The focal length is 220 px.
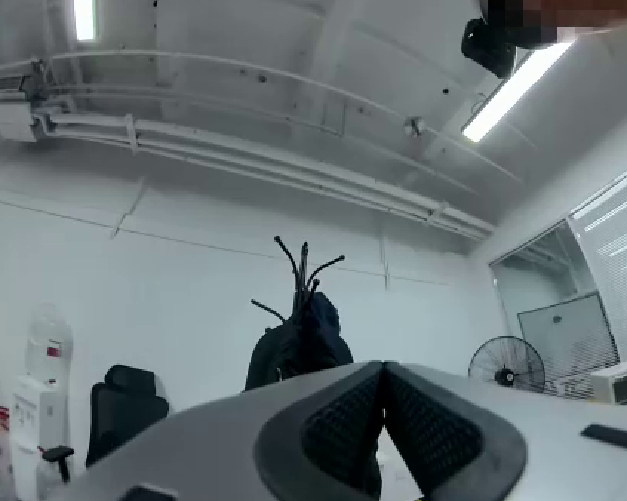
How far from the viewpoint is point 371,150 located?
2458 mm

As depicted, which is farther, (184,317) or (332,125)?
(332,125)

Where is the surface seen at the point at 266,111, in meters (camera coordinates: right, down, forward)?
(-0.470, -1.219, 1.871)

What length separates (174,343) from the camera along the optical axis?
57.32 inches

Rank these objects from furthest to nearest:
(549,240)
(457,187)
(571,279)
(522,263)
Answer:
(457,187), (522,263), (549,240), (571,279)

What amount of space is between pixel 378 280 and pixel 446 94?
6.838 ft

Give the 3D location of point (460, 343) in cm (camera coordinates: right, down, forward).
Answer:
(146.2, 98.1, 185.9)

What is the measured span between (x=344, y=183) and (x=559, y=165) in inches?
90.25

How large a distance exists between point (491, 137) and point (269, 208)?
2.58 m

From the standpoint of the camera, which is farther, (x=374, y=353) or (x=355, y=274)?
(x=355, y=274)

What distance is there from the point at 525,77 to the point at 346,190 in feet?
5.45

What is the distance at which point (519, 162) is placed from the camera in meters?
1.82

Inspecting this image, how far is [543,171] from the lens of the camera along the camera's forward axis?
1522mm

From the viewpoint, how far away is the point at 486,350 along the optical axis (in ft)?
4.94

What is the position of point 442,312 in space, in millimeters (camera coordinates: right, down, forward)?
(1308, 654, 2001)

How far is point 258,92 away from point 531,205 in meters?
3.20

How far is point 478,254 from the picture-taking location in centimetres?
230.3

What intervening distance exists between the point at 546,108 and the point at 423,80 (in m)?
1.46

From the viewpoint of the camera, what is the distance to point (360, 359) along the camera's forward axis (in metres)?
1.66

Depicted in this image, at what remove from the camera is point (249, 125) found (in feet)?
7.94

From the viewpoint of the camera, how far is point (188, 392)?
4.366 feet

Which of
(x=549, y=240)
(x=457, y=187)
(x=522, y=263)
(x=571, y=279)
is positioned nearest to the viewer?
(x=571, y=279)
